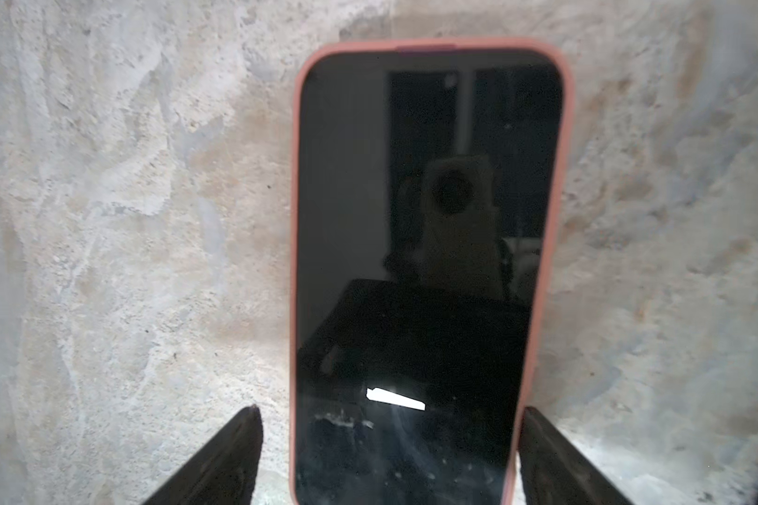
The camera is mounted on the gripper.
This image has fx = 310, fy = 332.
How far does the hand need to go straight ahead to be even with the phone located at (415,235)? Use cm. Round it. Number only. 2
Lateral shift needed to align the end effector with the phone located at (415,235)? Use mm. right by 11
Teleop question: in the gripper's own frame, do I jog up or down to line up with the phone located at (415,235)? up
